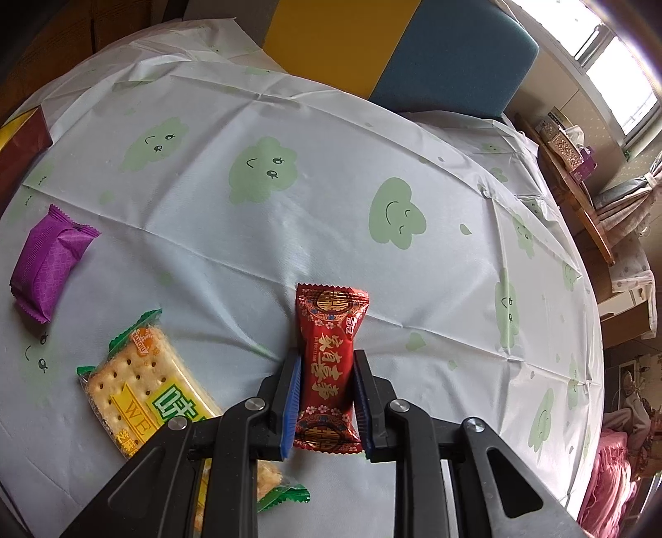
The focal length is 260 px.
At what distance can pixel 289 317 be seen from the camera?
0.407 feet

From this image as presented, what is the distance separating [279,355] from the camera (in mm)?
116

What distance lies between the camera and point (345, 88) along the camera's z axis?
0.573 meters

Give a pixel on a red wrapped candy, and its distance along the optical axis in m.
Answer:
(329, 356), 0.108 m

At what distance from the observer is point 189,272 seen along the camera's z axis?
0.381 ft

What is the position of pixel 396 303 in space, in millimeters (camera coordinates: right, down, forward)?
(41, 9, 144)

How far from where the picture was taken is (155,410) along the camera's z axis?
7.5cm

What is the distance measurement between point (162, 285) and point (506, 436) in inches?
9.80

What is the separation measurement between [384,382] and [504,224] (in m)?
0.231

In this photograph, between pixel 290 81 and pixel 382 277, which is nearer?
pixel 382 277

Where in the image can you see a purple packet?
(48, 265)

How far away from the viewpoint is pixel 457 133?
0.505 m

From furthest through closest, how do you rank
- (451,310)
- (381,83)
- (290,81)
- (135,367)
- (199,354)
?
1. (381,83)
2. (290,81)
3. (451,310)
4. (199,354)
5. (135,367)

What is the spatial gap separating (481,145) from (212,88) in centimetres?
59.5

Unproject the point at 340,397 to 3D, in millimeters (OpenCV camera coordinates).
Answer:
(7, 46, 102)

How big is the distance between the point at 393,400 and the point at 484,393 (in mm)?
110

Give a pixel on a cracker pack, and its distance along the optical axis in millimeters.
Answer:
(145, 393), 77 millimeters

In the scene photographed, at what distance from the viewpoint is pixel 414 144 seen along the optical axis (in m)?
0.213

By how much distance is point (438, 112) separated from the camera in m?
0.535

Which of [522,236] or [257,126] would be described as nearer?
[257,126]
